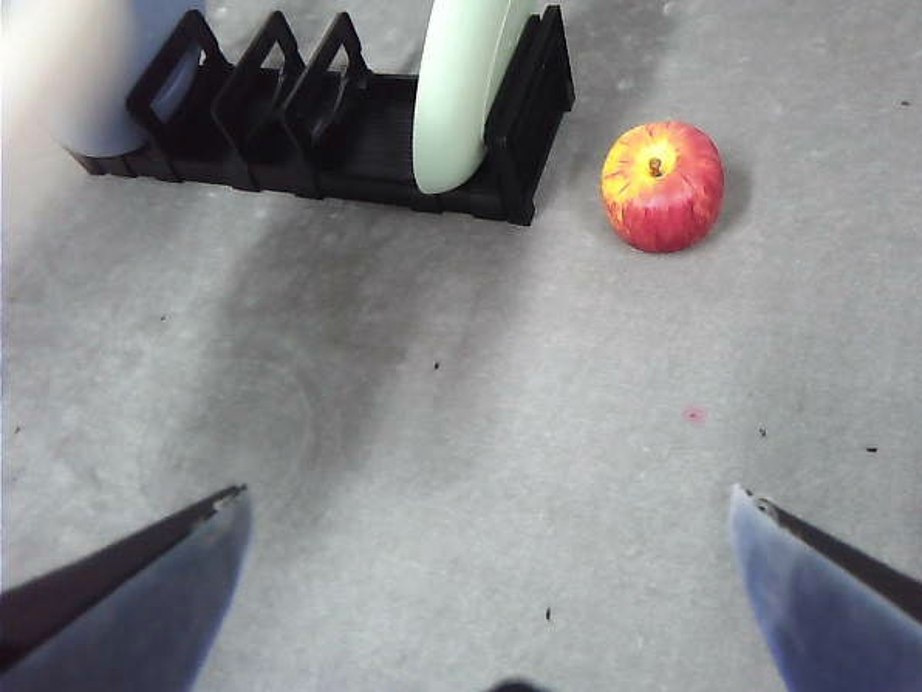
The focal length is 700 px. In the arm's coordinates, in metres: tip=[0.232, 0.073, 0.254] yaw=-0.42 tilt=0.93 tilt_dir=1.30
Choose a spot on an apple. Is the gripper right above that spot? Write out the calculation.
Apple: at (661, 171)
Where the gripper would land: (600, 679)
Offset right in the image: about 0.056 m
Offset up in the image: about 0.253 m
Image right, in the arm's axes = (cos(yaw), sin(yaw)) = (cos(-0.42), sin(-0.42)) = (0.913, -0.408)
Image up, in the arm's axes = (-sin(yaw), cos(yaw)) = (0.408, 0.913)
Move = offset right * image right + offset up * image up = 0.056 * (0.913, -0.408) + 0.253 * (0.408, 0.913) = (0.154, 0.208) m
Target = tip + move = (0.232, 0.073) + (0.154, 0.208) = (0.386, 0.281) m
Distance to move = sqrt(0.154^2 + 0.208^2) = 0.259 m
Lined up (within 0.02 m)? 0.259 >= 0.02, so no
